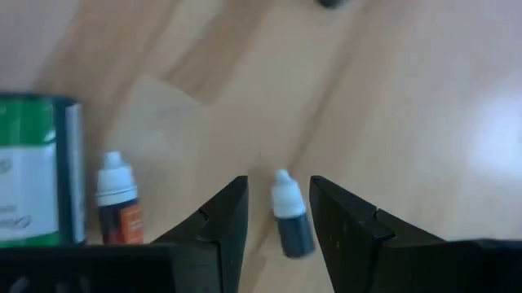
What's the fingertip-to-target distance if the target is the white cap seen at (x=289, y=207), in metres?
0.033 m
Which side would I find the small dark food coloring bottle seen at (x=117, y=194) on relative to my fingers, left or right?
left
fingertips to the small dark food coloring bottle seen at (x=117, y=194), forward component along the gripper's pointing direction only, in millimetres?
16 mm
